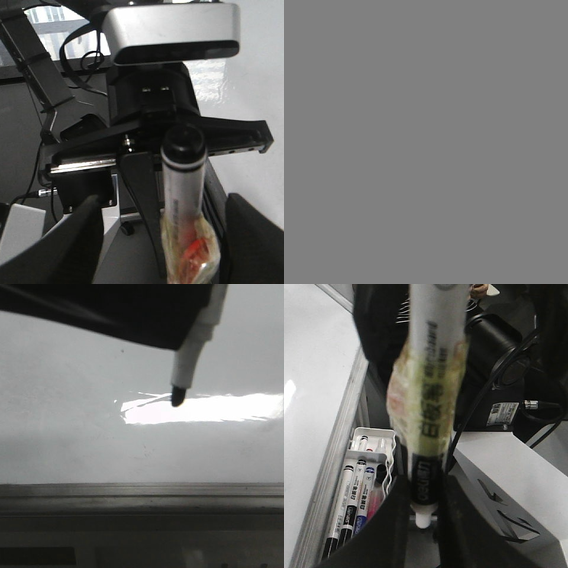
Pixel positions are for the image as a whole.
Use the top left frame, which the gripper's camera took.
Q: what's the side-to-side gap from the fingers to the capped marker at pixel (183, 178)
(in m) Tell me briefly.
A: Roughly 0.006 m right for the capped marker at pixel (183, 178).
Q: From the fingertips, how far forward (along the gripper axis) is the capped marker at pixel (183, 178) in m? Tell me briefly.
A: Approx. 0.007 m.
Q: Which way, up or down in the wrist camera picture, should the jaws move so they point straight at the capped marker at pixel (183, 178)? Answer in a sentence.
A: Go up.
